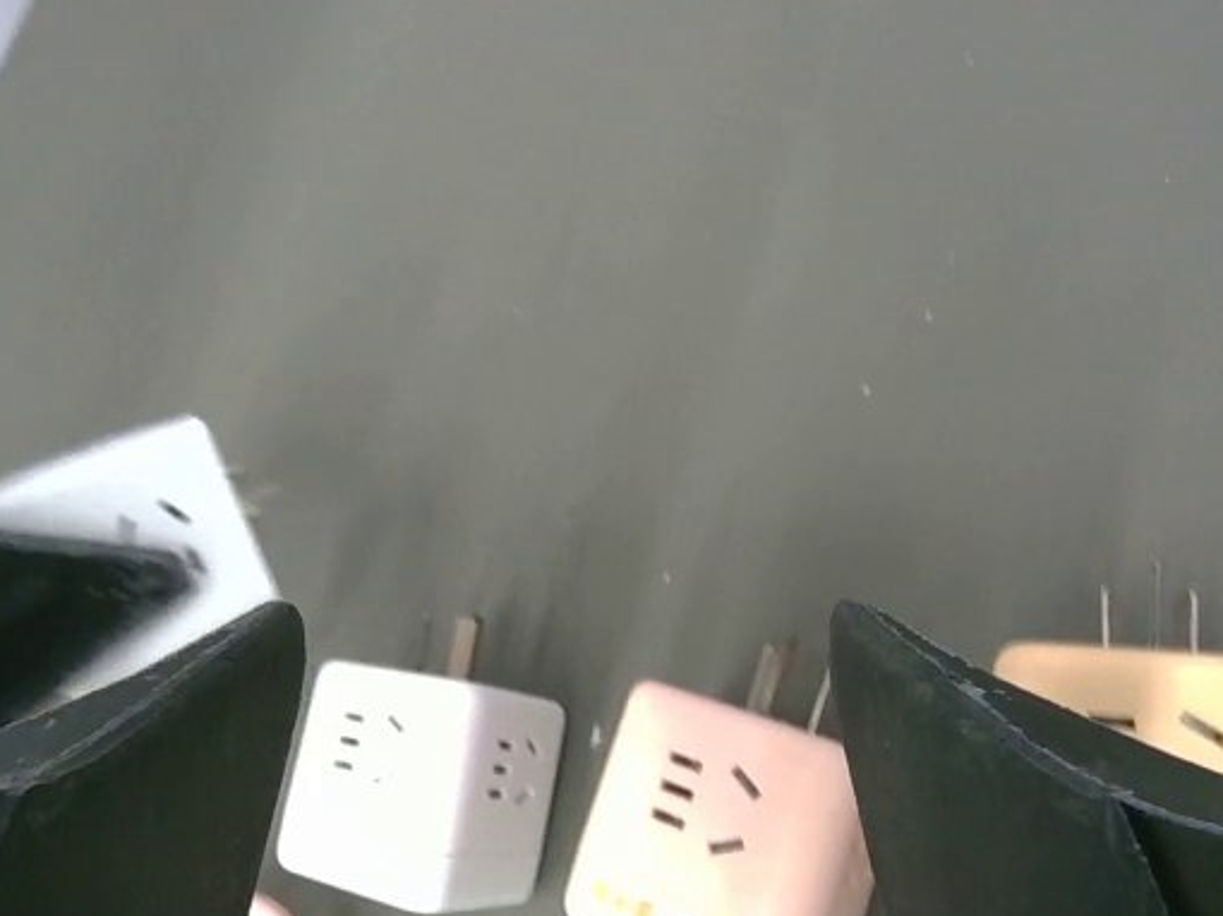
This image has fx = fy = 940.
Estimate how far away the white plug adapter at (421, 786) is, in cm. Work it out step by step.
Real span ≈ 5.7 cm
Opposite edges: (397, 907), (443, 676)
Apparent span = √((443 - 397)² + (907 - 676)²) = 236 px
Distance from the camera = focal length × real span / apparent span = 940 × 5.7 / 236 = 22.7 cm
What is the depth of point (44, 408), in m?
0.473
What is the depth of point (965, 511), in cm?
24.8
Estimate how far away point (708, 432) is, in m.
0.291
